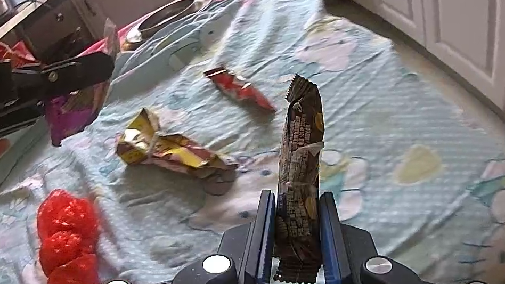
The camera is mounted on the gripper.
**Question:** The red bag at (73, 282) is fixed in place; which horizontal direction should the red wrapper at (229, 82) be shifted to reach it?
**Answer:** left

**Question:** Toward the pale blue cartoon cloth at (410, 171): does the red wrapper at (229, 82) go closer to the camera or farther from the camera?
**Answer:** closer

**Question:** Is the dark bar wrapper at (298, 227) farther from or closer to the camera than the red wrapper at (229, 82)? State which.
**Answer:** closer

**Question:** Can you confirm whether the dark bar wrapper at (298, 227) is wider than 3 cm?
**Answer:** No

